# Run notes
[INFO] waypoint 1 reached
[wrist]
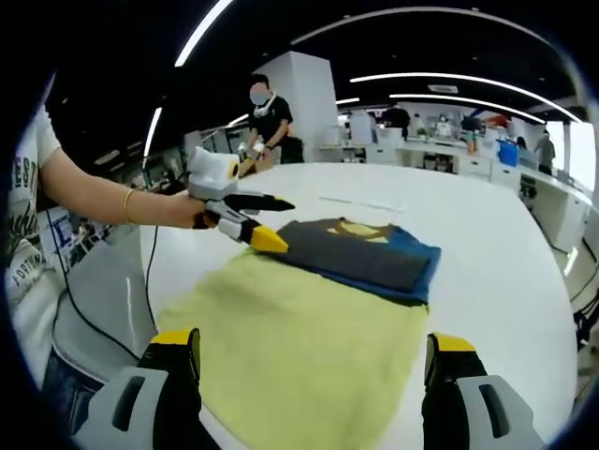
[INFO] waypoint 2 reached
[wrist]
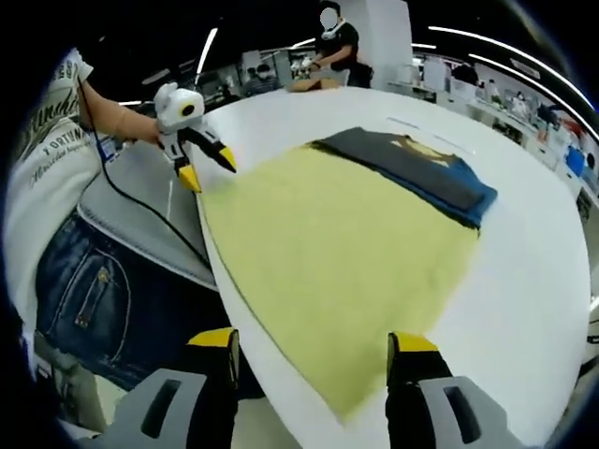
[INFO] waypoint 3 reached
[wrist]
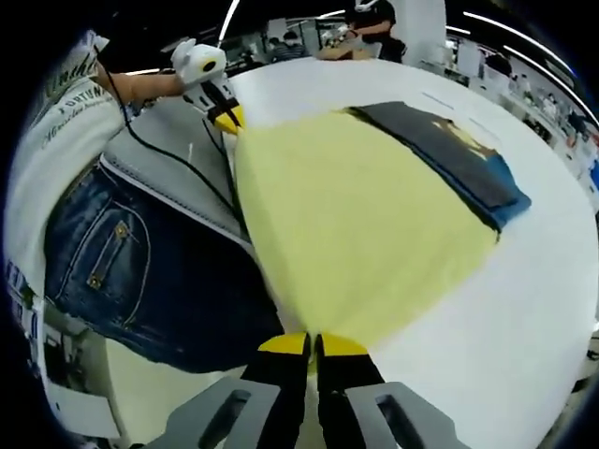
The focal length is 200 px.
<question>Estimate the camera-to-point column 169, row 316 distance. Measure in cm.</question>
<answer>16.7</answer>
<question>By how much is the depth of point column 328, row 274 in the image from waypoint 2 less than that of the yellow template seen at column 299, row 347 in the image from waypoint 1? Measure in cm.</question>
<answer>2.7</answer>
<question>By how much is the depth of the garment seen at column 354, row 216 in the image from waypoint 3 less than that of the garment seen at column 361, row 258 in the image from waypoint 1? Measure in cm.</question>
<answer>15.9</answer>
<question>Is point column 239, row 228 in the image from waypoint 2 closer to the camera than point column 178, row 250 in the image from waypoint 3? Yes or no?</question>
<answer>No.</answer>
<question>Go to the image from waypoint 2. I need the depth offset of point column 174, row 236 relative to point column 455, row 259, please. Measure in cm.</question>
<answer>4.8</answer>
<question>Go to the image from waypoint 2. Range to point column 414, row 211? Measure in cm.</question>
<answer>20.2</answer>
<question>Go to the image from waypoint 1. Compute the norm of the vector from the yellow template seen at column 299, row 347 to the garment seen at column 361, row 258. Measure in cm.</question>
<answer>18.0</answer>
